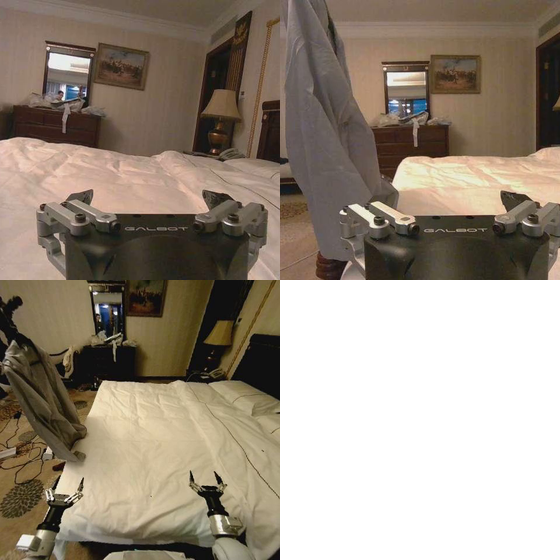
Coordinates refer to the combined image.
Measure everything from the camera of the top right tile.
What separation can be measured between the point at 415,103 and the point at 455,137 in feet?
2.887

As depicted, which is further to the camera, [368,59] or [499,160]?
[368,59]

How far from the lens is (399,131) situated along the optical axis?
10.883ft

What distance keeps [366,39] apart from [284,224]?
9.356ft

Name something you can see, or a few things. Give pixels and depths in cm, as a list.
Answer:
- shirt (325, 129): 43.1 cm

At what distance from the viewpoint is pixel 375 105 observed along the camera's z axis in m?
3.803

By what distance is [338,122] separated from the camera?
0.494m

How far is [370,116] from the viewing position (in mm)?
3807

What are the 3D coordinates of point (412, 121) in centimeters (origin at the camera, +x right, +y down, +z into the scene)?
(-10.9, -26.5, 334.9)

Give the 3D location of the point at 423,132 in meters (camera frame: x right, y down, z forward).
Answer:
(0.059, -0.113, 3.320)

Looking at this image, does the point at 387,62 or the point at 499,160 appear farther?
the point at 387,62

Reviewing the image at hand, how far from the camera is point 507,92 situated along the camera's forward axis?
12.497 ft

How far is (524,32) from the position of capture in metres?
3.744

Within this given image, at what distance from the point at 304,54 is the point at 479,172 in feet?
3.412

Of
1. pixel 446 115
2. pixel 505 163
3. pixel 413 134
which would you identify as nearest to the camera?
pixel 505 163

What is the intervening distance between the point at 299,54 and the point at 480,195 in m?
0.678

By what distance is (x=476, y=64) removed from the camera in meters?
3.763

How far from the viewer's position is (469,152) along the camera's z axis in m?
3.868
